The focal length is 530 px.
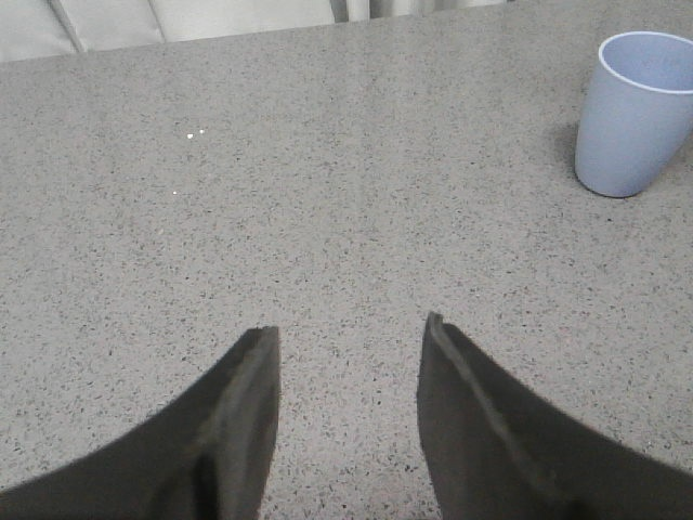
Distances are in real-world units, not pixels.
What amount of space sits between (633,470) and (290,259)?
33.6 cm

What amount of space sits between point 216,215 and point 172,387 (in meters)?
0.15

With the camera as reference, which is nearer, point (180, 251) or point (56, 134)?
point (180, 251)

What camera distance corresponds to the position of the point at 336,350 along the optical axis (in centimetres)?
34.0

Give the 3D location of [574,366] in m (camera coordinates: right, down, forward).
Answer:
(0.139, 0.080, 0.327)

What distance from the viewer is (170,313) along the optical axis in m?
0.36

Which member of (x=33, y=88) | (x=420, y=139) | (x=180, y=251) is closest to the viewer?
(x=180, y=251)

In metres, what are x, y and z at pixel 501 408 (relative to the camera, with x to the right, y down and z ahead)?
(0.023, 0.026, 0.079)

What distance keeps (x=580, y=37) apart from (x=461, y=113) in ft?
0.65

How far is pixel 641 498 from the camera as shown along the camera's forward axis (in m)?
0.06

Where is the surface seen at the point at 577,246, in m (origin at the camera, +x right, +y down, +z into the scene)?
(0.168, 0.008, 0.390)

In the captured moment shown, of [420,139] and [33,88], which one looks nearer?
[420,139]

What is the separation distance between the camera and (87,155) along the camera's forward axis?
0.48 m

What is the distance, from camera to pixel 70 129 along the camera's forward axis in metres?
0.51

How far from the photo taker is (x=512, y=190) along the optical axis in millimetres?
432

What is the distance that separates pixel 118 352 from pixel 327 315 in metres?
0.14

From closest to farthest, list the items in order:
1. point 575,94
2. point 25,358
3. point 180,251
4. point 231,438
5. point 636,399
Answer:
point 231,438 → point 636,399 → point 25,358 → point 180,251 → point 575,94

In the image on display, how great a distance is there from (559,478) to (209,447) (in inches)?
1.75

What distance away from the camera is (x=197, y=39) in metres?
0.61

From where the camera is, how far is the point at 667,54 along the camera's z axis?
38.5 centimetres

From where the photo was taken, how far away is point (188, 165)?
0.47 m

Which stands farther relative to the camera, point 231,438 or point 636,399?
point 636,399

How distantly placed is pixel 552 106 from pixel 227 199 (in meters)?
0.31
